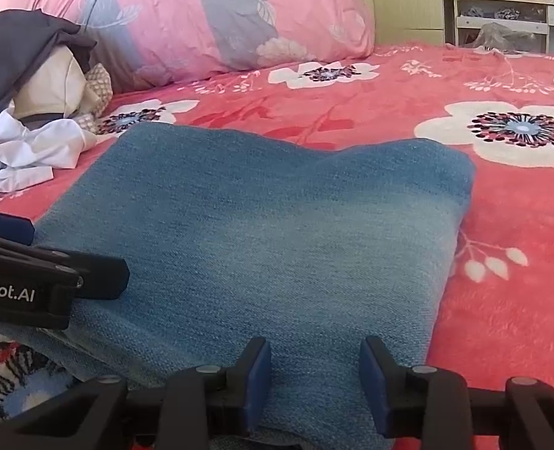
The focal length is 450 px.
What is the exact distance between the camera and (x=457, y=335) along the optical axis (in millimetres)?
189

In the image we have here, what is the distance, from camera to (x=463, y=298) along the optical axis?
21.2 centimetres

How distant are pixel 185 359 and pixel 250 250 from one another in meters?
0.079

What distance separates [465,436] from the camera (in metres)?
0.064

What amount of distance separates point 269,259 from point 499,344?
112 mm

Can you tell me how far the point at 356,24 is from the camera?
101.1 centimetres

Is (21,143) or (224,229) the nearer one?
(224,229)

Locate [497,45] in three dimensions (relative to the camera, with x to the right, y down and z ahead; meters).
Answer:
(0.928, -0.786, 1.695)

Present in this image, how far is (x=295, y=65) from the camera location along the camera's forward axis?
981 mm

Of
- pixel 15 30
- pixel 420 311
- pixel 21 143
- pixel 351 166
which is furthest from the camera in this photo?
pixel 15 30

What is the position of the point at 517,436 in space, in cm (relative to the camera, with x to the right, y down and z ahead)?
(4.2, 3.8, 6.7)

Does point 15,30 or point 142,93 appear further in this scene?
point 142,93

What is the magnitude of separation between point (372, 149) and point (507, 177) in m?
0.154

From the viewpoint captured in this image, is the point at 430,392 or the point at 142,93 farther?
the point at 142,93

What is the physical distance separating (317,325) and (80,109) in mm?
715

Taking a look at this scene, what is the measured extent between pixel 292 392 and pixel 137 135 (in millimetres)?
228

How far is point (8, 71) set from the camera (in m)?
0.615

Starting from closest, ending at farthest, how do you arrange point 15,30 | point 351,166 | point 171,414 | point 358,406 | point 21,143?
point 171,414, point 358,406, point 351,166, point 21,143, point 15,30

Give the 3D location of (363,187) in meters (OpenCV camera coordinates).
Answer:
(0.048, -0.021, 0.249)

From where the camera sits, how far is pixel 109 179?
0.894ft

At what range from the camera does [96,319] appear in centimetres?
17.2

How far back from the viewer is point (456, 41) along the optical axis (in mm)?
2016

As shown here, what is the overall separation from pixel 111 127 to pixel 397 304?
0.668 m
